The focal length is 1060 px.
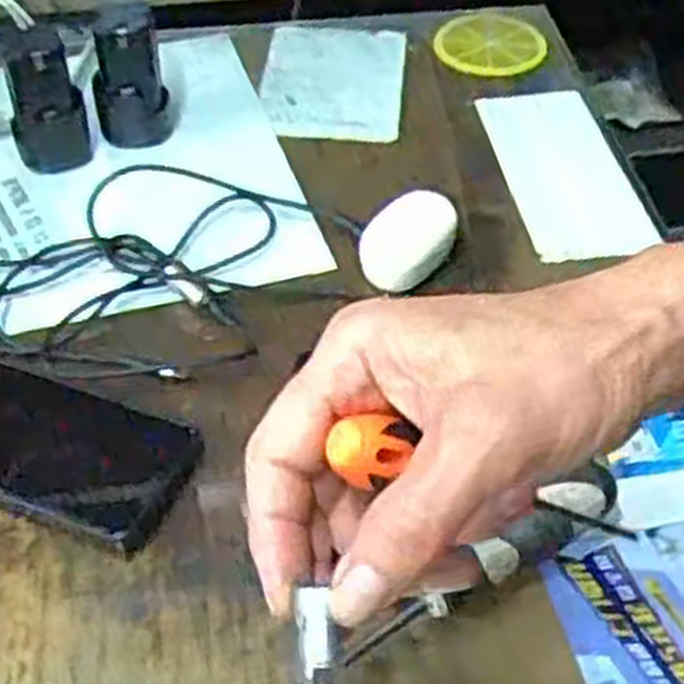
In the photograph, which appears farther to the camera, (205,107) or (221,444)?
(205,107)

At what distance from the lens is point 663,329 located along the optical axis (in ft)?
0.969

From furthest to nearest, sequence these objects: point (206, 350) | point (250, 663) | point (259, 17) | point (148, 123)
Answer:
point (259, 17), point (148, 123), point (206, 350), point (250, 663)

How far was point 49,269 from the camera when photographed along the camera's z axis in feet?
2.113

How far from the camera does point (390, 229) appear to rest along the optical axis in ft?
2.038

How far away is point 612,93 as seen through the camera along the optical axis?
1.058 m

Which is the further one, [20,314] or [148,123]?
[148,123]

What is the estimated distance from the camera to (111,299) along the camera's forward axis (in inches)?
24.50

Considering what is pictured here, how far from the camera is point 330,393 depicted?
0.985ft

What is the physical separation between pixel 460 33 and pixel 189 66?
0.698 feet

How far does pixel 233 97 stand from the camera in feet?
2.552

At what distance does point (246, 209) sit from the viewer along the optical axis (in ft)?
2.238

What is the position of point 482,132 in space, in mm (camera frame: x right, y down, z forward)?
(99, -148, 761)

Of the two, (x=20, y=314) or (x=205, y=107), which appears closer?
(x=20, y=314)

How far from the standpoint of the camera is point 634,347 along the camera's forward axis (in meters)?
0.290

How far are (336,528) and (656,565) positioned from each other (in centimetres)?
23.4

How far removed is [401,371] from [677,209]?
90.6 cm

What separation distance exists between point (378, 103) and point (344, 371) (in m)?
0.503

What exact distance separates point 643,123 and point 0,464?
0.779 meters

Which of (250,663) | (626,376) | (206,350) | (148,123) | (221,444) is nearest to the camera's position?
(626,376)

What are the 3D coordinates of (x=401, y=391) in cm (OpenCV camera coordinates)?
(1.6, 1.4, 29.4)

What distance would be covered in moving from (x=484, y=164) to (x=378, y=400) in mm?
465

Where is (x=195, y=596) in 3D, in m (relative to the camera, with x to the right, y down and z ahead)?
(-0.068, 0.119, 0.486)
